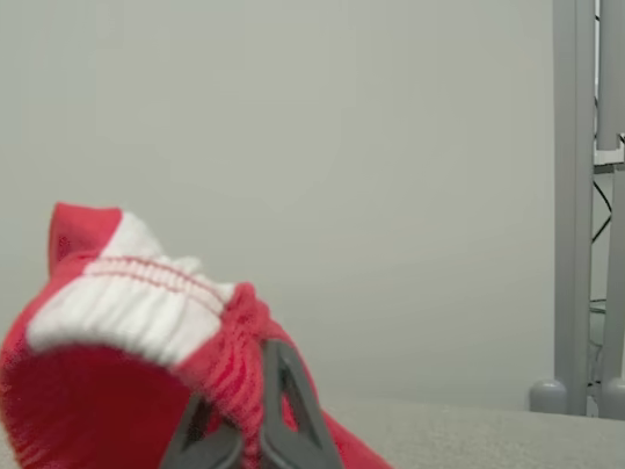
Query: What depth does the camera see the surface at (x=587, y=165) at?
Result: Its depth is about 605 mm.
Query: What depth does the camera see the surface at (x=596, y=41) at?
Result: Its depth is about 575 mm.
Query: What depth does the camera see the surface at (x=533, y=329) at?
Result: Its depth is about 664 mm.
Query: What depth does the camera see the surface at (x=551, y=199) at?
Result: Its depth is about 620 mm.
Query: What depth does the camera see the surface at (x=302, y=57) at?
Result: Its depth is about 661 mm.
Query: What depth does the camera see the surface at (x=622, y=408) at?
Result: Its depth is about 657 mm.
